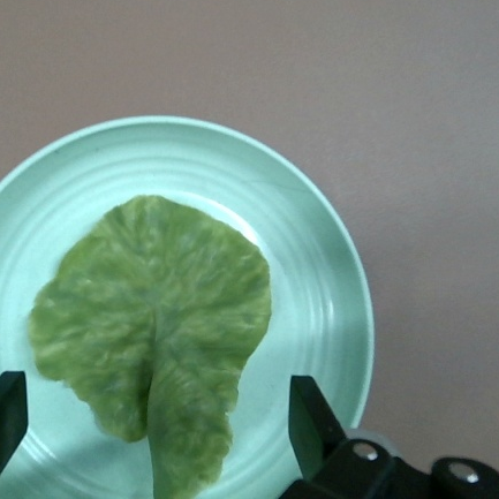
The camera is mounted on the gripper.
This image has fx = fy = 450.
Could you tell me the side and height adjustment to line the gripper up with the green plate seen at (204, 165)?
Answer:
Right by 1.9 centimeters, then up by 8.8 centimeters.
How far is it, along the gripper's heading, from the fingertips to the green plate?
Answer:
7.2 centimeters.
